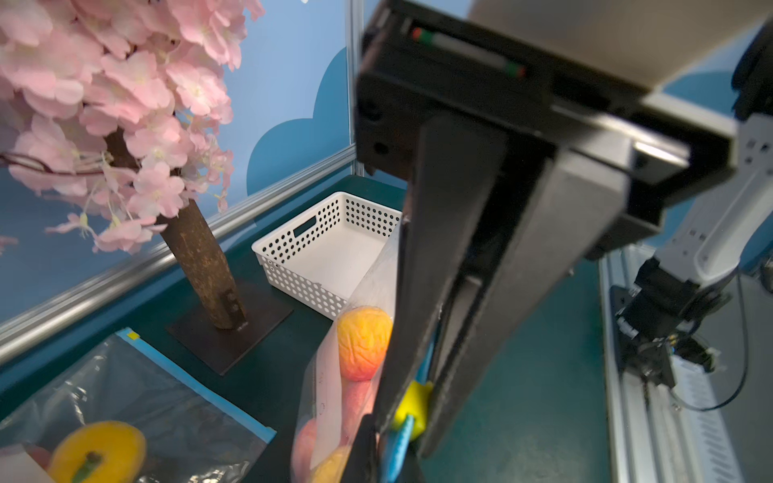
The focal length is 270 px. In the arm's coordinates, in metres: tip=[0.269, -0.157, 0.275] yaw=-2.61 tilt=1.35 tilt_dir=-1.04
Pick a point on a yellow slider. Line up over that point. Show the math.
Yellow slider: at (412, 403)
Spot straight below the gripper: (381, 414)
Offset right in the image: about 0.010 m
Offset up in the image: about -0.001 m
Image right, in the arm's axes = (cos(yaw), sin(yaw)) = (cos(-2.61), sin(-2.61)) = (-0.862, -0.507)
Image up, in the arm's axes = (-sin(yaw), cos(yaw)) = (0.507, -0.862)
Move = offset right * image right + offset up * image up = 0.010 * (-0.862, -0.507) + (-0.001) * (0.507, -0.862) = (-0.009, -0.004) m
New position = tip + move = (0.269, -0.157) + (-0.009, -0.004) = (0.260, -0.161) m
Distance to move = sqrt((-0.009)^2 + (-0.004)^2) = 0.010 m
Lined up already (within 0.02 m)? 0.010 < 0.02, so yes
